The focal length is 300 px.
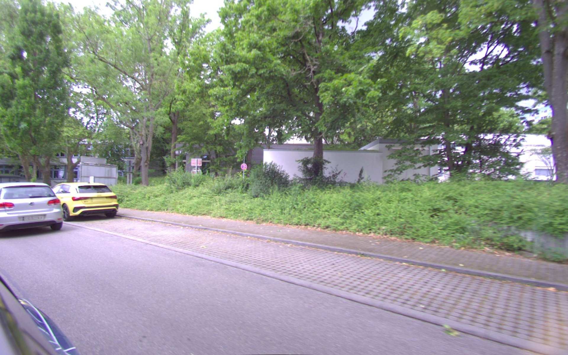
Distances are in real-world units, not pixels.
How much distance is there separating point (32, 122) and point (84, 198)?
7.13 meters

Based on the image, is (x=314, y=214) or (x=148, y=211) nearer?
(x=314, y=214)

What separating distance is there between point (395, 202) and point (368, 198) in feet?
2.49

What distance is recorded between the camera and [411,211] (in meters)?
7.47

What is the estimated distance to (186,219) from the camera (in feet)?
35.6

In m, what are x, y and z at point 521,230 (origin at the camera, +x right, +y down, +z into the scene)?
(4.58, 0.99, 5.58)

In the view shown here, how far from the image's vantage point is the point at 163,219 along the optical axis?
10.8m

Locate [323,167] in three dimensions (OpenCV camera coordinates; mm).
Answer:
(2013, -387, 13594)

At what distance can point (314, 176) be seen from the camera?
541 inches

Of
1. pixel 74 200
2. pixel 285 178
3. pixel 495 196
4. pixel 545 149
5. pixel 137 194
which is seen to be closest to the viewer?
pixel 495 196

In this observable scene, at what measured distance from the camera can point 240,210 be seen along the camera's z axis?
10987 mm

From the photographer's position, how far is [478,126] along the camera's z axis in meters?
12.0

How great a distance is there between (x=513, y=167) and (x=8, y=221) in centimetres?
1437

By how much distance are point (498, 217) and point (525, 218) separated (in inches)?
22.1

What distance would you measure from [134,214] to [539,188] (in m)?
13.5

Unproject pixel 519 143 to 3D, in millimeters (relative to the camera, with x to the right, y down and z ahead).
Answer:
(7493, -1021, 9234)

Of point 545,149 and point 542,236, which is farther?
point 545,149

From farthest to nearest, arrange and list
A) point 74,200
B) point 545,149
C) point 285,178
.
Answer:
point 545,149 > point 285,178 > point 74,200

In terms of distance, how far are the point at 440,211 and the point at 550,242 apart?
7.85ft

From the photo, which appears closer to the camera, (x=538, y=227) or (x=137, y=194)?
(x=538, y=227)

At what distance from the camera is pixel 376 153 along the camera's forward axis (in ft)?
52.5

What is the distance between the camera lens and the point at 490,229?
6.07 m

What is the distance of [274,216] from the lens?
9941mm
